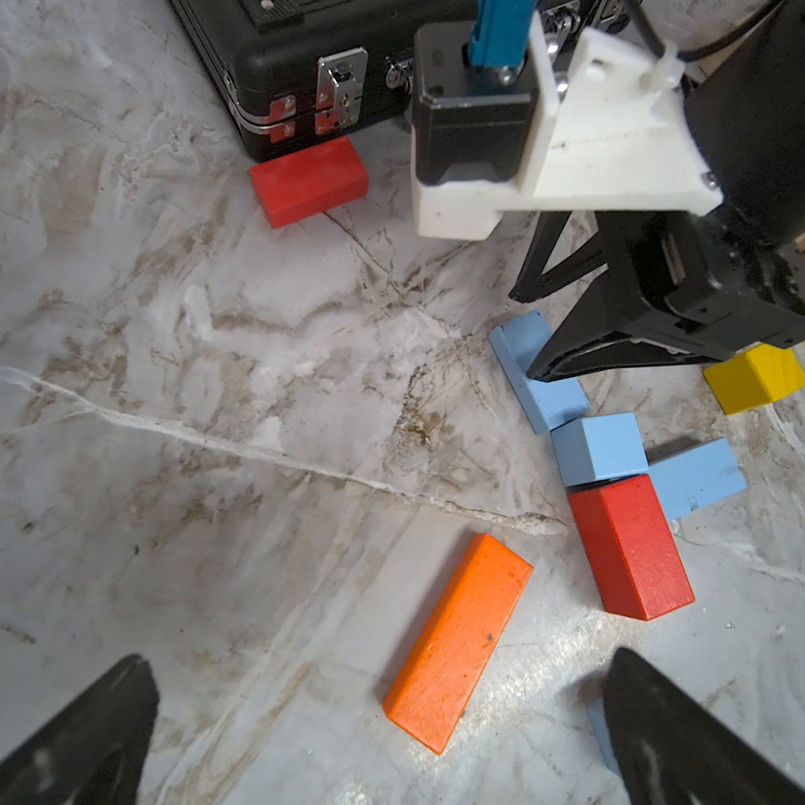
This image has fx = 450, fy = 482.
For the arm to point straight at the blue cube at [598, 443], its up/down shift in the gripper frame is 0.023 metres down.
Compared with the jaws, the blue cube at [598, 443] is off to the right.
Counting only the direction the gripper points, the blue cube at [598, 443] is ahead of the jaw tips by 0.132 metres.
